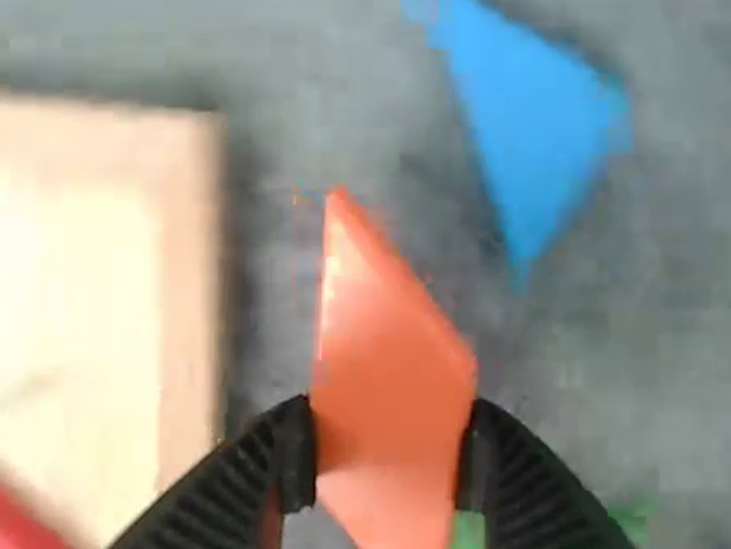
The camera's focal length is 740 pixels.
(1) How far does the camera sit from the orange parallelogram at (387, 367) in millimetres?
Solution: Roughly 116 millimeters
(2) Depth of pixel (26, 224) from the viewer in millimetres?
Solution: Roughly 131 millimeters
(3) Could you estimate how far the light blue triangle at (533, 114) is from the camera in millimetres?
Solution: Roughly 119 millimeters
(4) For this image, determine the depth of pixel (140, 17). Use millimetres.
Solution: Roughly 124 millimeters
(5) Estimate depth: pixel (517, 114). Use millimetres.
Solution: Roughly 119 millimeters
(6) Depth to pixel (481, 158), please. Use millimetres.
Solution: Roughly 127 millimeters
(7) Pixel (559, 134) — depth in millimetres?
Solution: Roughly 119 millimeters
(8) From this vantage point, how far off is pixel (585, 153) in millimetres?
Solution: Roughly 120 millimeters
